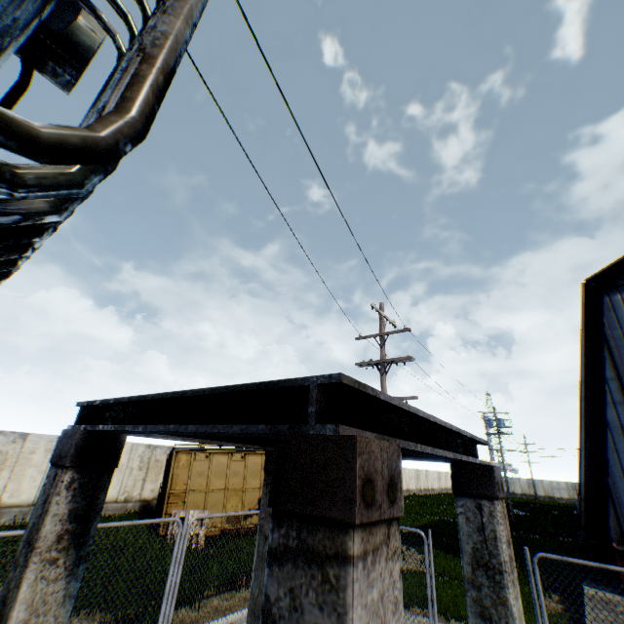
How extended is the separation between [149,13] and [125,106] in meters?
2.25

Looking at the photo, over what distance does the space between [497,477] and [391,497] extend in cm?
203

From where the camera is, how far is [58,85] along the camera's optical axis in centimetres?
332

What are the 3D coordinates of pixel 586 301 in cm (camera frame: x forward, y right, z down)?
(1369, 1204, -45)

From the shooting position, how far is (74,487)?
2053mm

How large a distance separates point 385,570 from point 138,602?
10135 millimetres

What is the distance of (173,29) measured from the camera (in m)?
1.11

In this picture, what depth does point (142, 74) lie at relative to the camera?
3.24 ft

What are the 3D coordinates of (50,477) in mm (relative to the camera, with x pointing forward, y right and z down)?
(2145, -1799, 1136)

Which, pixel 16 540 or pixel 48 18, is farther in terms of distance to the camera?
pixel 16 540

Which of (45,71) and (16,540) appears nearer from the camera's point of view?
(45,71)

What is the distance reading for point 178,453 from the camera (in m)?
14.4

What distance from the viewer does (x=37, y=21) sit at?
2.26 meters

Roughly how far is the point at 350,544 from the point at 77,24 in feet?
15.5

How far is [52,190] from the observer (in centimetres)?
90

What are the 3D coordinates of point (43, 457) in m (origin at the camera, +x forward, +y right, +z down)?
(14.72, -12.67, 6.88)

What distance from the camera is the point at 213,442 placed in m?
2.98

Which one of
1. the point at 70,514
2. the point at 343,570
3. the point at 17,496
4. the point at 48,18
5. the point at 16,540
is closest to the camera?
the point at 343,570

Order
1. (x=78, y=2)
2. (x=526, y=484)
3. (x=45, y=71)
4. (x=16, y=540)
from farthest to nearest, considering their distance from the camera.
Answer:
1. (x=526, y=484)
2. (x=16, y=540)
3. (x=45, y=71)
4. (x=78, y=2)

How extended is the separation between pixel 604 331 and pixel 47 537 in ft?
58.2

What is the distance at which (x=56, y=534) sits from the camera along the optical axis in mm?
1935

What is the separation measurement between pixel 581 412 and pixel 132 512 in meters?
21.1
